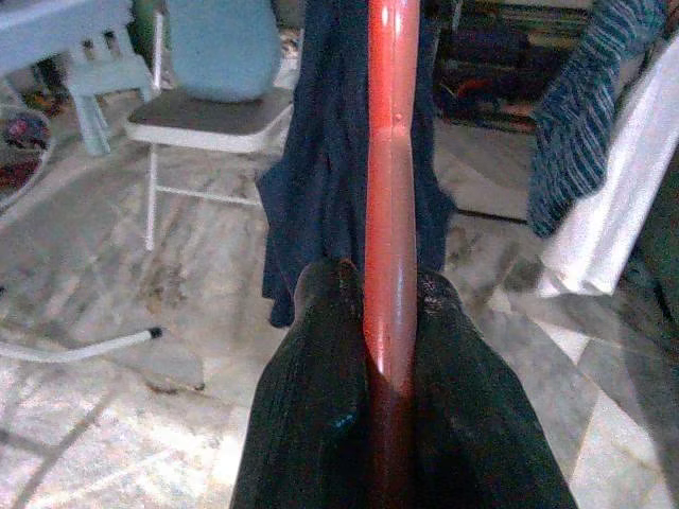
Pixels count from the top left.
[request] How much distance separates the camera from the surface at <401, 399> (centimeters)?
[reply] 6.6 centimeters
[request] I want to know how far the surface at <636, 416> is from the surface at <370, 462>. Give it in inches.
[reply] 44.2 inches
